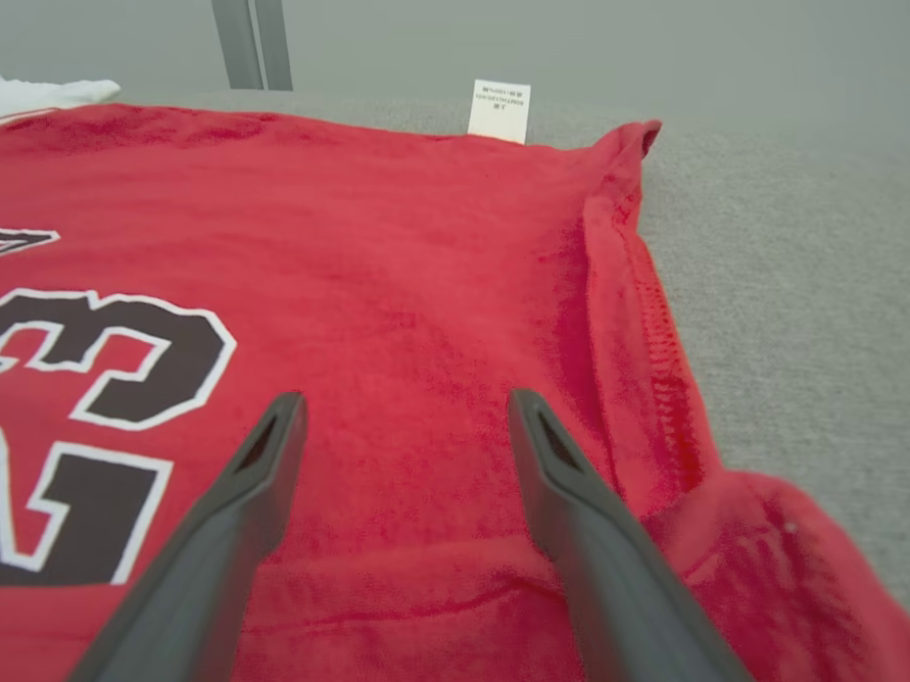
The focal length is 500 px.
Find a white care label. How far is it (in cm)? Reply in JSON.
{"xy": [498, 108], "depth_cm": 22.5}
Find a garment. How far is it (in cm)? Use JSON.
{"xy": [163, 263], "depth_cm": 16.3}
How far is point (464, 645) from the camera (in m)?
0.087
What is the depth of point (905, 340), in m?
0.151
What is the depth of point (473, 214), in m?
0.185
